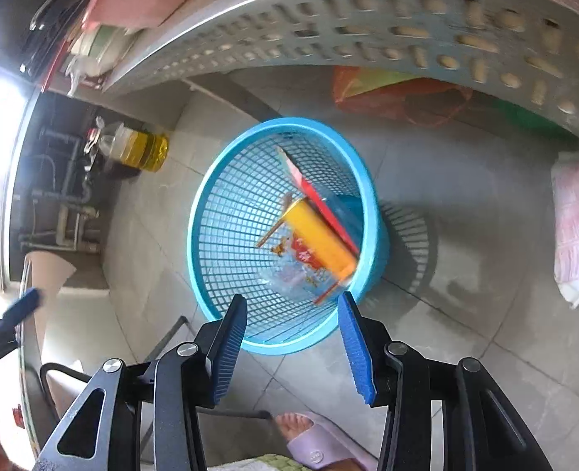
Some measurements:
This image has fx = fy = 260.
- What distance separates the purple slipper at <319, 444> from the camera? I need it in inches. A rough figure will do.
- 12 in
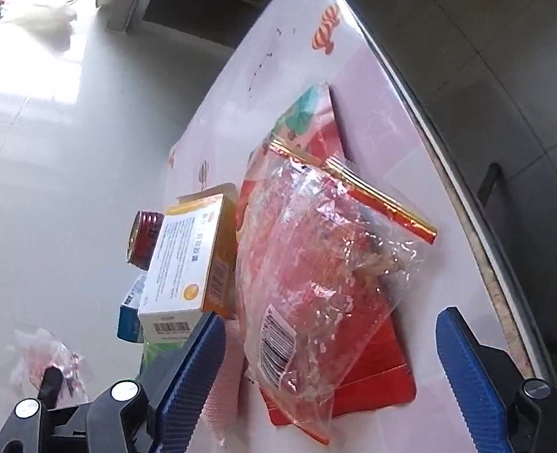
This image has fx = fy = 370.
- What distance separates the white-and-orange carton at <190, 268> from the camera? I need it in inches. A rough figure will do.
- 11 in
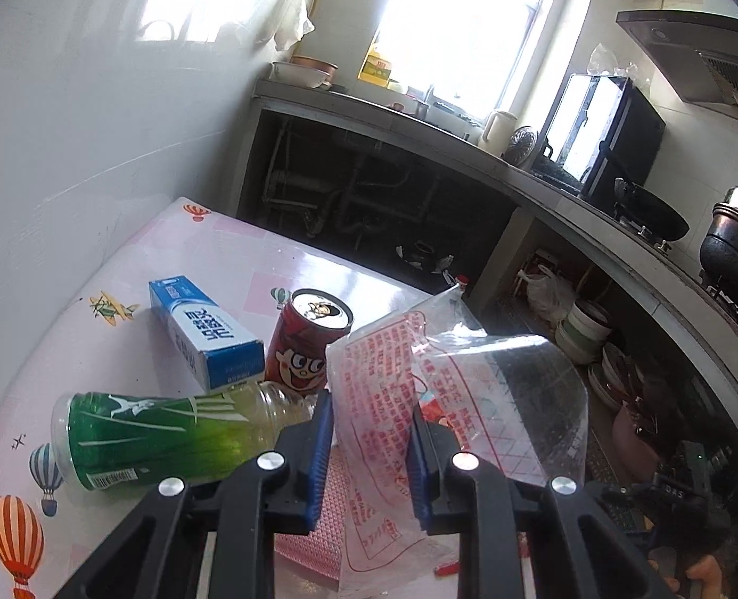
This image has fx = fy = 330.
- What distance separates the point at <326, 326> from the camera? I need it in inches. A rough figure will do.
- 10 in
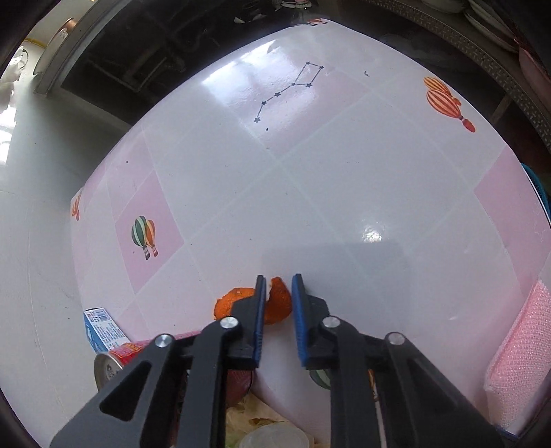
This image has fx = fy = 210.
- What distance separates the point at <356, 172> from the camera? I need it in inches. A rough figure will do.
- 5 in
